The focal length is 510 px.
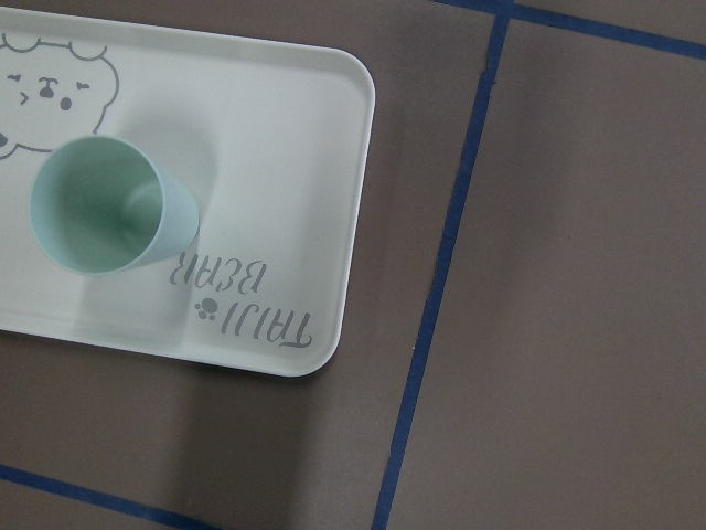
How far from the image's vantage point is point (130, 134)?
14.26 inches

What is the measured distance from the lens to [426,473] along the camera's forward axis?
35.2 cm

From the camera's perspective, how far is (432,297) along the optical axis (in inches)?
13.89

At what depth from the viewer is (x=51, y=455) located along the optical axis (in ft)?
1.191

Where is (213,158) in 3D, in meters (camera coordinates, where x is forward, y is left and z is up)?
(0.360, 0.099, 0.074)

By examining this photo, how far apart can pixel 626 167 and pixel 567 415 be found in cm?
17.5

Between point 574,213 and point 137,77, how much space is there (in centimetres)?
32.0

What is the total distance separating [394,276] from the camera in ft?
1.162

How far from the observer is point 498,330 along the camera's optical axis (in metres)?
0.351

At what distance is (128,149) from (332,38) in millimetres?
160

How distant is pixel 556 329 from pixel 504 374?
47 mm

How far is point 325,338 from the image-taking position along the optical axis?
1.163 feet

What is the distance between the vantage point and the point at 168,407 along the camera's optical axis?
36.0 cm

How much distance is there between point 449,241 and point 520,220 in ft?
0.165

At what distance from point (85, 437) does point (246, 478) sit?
4.68 inches

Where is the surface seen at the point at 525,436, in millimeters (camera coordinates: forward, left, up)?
(350, -117, -119)

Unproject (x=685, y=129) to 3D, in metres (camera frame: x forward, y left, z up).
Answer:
(0.347, -0.226, 0.091)

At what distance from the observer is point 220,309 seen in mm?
358
